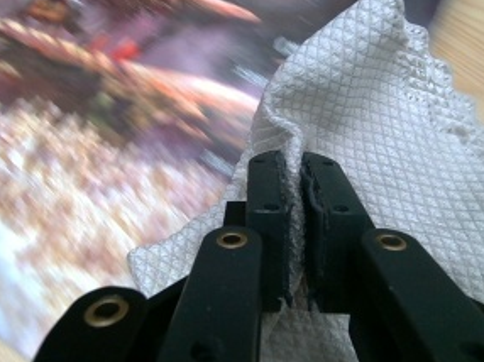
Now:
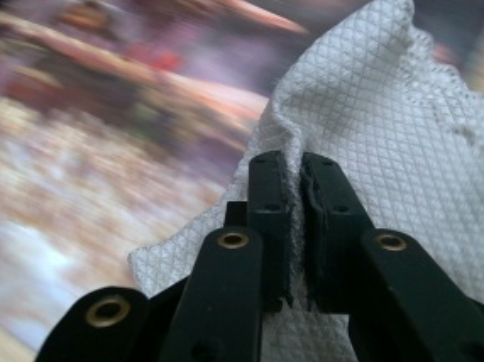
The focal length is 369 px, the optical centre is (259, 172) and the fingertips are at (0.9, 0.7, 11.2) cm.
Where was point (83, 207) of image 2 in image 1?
[42, 191]
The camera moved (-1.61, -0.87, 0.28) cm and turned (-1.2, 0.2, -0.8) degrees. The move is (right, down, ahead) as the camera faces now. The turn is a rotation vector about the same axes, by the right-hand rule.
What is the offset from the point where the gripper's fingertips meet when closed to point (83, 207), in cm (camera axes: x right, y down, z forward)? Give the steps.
Match in image 1: (42, 191)
Lens distortion: small
With the camera's turn undone = (42, 191) rotated by (1.2, -0.2, 0.8) degrees = (40, 180)
Shift in x = 40 - 83 = -43 px
Pixels from centre = 40 - 259 = -219 px
Depth = (focal length * move right - pixels from centre * move ahead) / shift = (369 * (-1.61) - (-219) * 0.28) / (-43) = (-594.09 - (-61.32)) / (-43) = -532.77 / (-43) = 12.4 cm
Right of the camera = (x - centre x) * depth / focal length = (83 - 259) * 12.4 / 369 = -5.9 cm
Down from the camera = (y - centre y) * depth / focal length = (207 - 172) * 12.4 / 369 = 1.2 cm
From the fingertips = (right, down, depth) - fingertips = (-5.9, 1.2, 12.4) - (0.9, 0.7, 11.2) = (-6.8, 0.5, 1.2) cm
Would closing now pinch that exact spot? no
